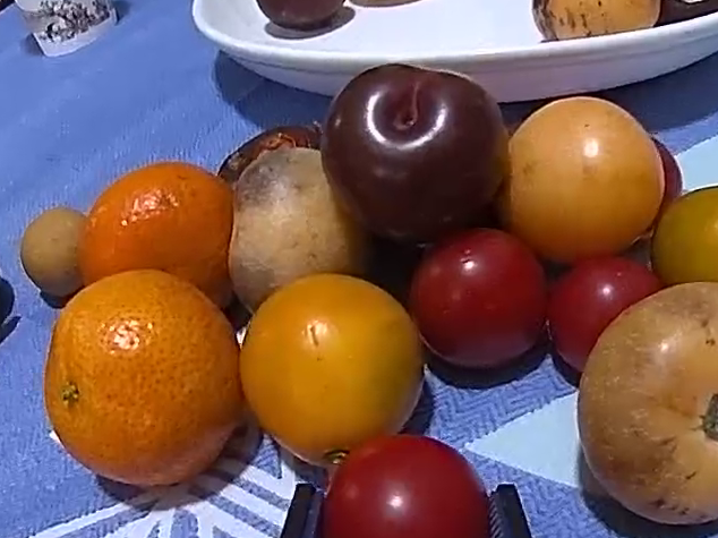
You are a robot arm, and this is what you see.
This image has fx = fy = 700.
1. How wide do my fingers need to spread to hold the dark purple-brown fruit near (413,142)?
3.9 centimeters
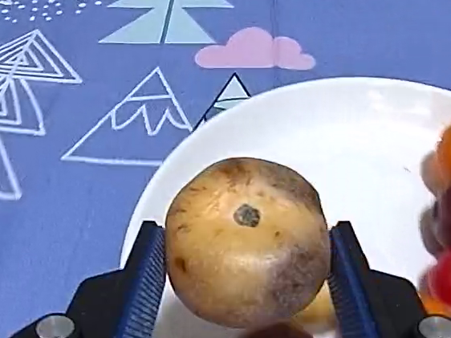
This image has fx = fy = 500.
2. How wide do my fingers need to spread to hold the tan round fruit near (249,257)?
3.8 centimeters
